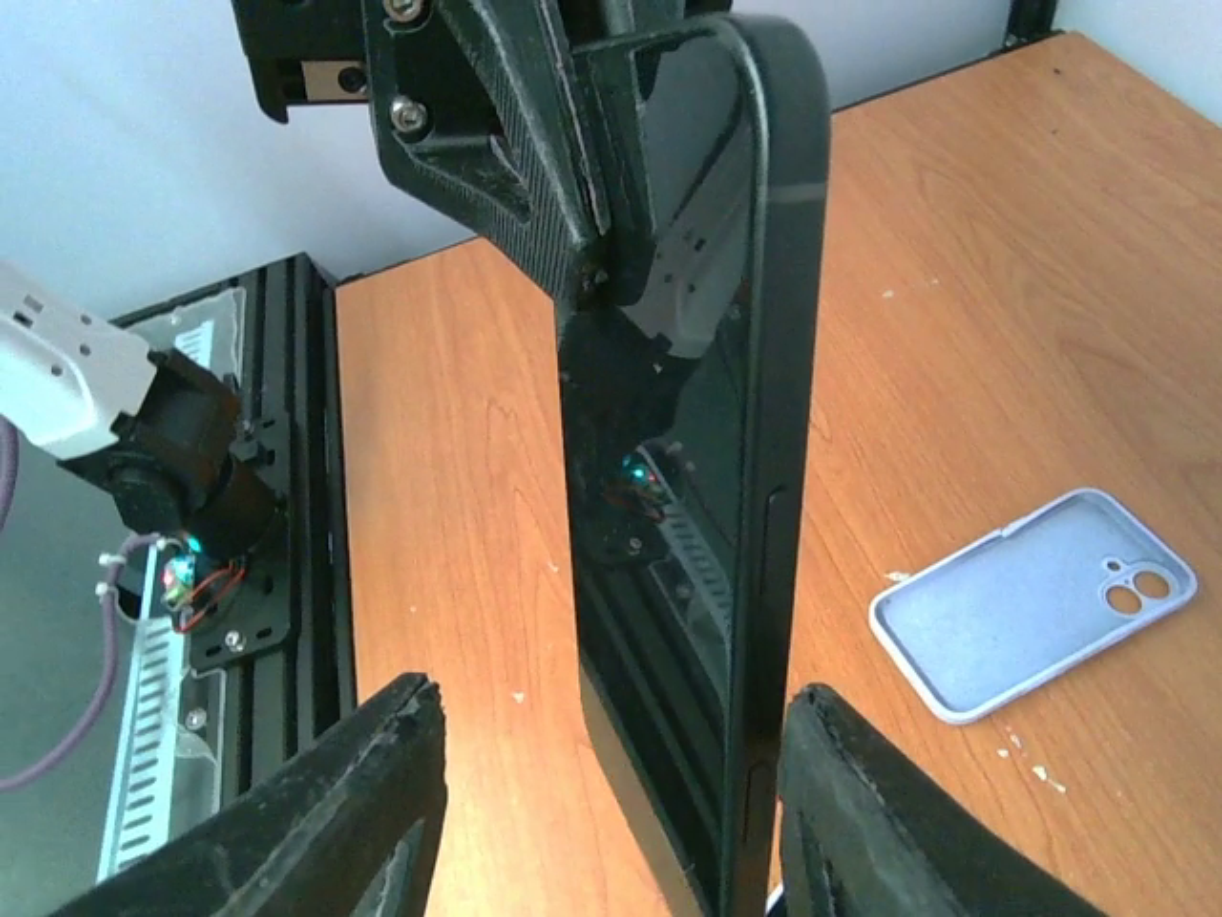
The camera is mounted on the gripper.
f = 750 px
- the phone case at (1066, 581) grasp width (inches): 3
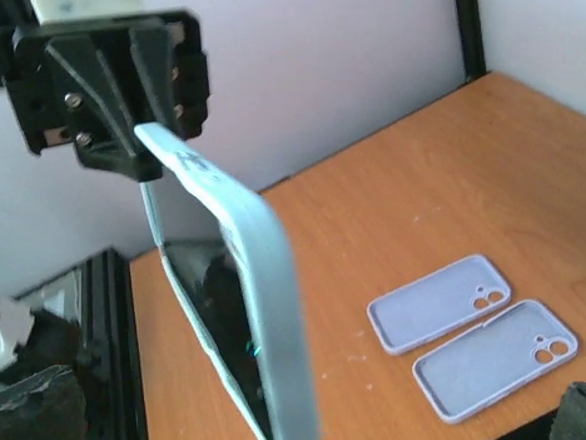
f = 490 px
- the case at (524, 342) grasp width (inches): 3
